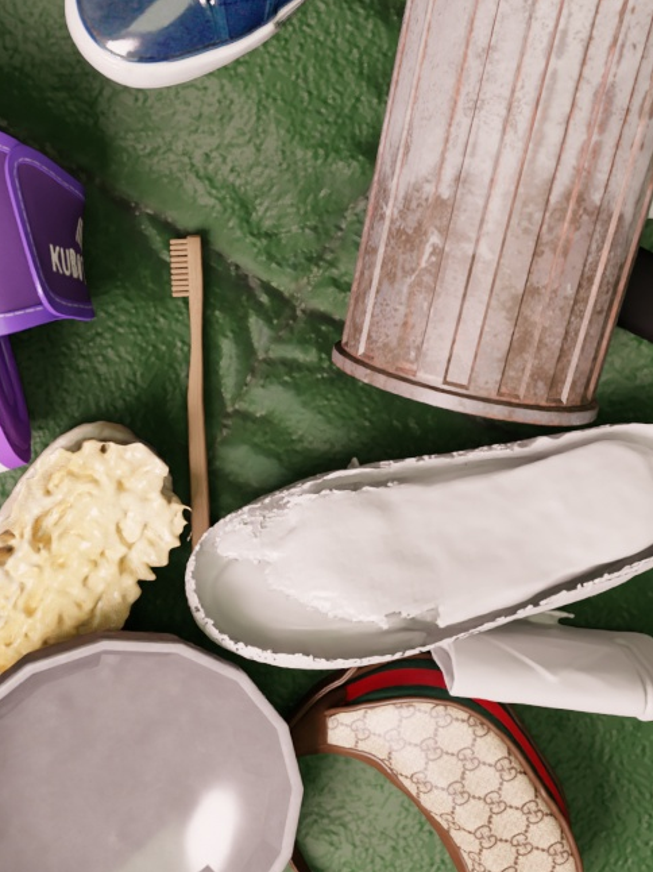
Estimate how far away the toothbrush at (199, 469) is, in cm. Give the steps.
Opposite edges: (185, 237), (195, 545)
True size parallel to the image plane ≈ 15.5 cm
Apparent size = sqrt((195 - 185)^2 + (545 - 237)^2) = 308 px
Focal length ≈ 1240 px
Distance = focal length * true size / apparent size = 1240 * 15.5 / 308 = 62.4 cm
